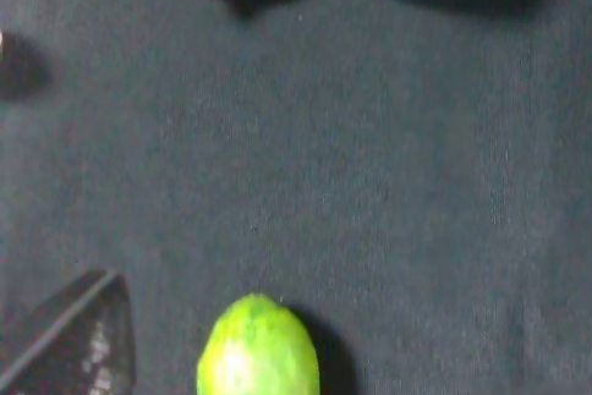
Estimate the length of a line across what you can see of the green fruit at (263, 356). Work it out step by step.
True size ≈ 5.9 cm
Opposite edges: (201, 356), (317, 356)
Apparent size = 317 − 201 = 116 px
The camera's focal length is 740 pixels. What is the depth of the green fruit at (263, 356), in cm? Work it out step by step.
Distance from the camera = focal length × true size / apparent size = 740 × 5.9 / 116 = 37.6 cm
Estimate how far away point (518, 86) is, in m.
0.454
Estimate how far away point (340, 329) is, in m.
0.430
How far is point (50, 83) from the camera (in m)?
0.450
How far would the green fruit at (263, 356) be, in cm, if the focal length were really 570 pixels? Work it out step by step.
Distance from the camera = focal length × true size / apparent size = 570 × 5.9 / 116 = 29.0 cm
